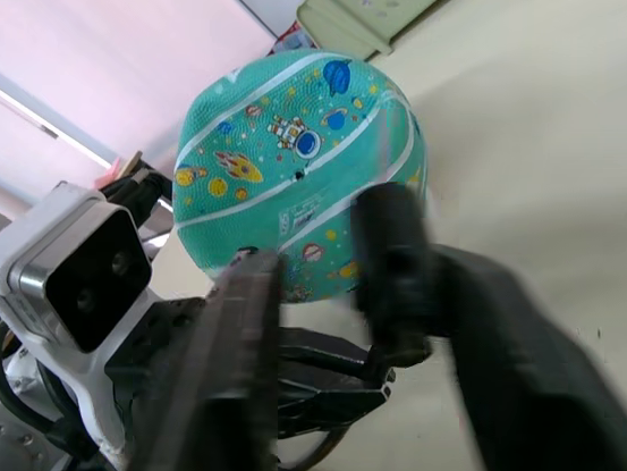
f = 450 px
<question>Which is further off, pixel (18, 450) or the dark fitting near (391, 261)?</question>
<answer>Pixel (18, 450)</answer>
<question>Need depth of pixel (365, 83) from the camera.</question>
<answer>10.1 inches</answer>
<question>how far is pixel (113, 409) from the dark fitting near (391, 261) in real life</question>
<answer>5.4 inches</answer>
<question>Along the viewing direction, how far away is pixel (335, 162)?</question>
<answer>10.6 inches</answer>
